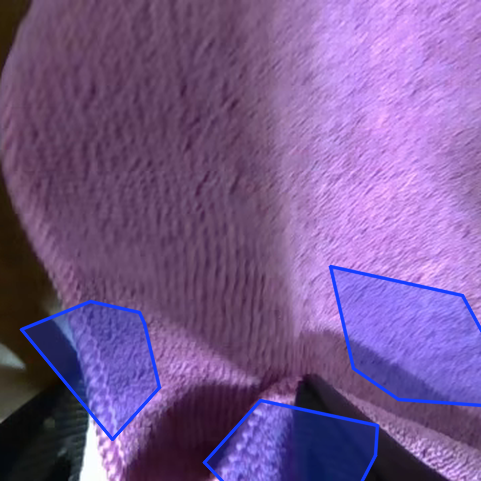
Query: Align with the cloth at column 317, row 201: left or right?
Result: right
